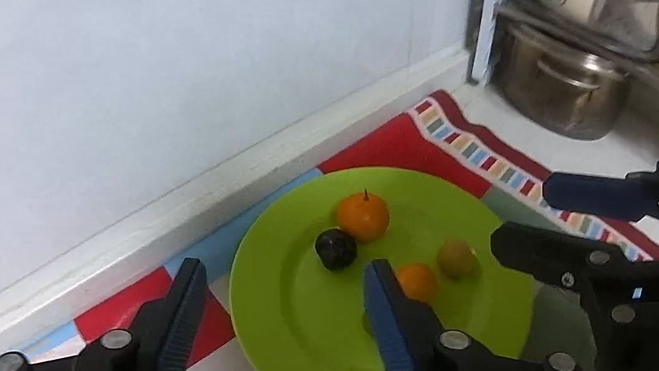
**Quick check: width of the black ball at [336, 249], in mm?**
About 28 mm.

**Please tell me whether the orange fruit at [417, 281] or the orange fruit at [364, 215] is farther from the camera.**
The orange fruit at [364, 215].

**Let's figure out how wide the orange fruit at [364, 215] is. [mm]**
About 41 mm.

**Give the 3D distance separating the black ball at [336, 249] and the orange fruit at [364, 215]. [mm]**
About 34 mm.

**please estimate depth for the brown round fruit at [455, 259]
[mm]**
About 249 mm.

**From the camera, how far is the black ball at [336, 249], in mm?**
About 265 mm.

